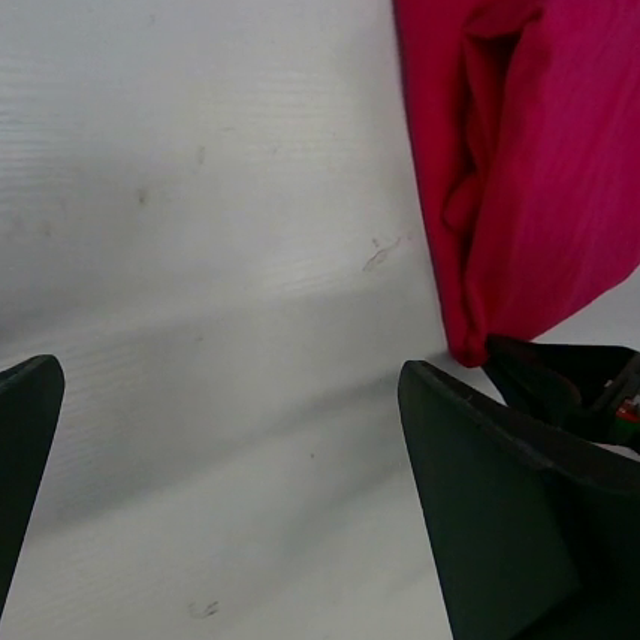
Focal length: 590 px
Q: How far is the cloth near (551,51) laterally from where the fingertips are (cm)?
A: It comes to 13.1cm right.
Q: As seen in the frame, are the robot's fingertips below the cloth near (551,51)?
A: Yes.
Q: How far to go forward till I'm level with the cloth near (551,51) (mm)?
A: Something like 156mm.
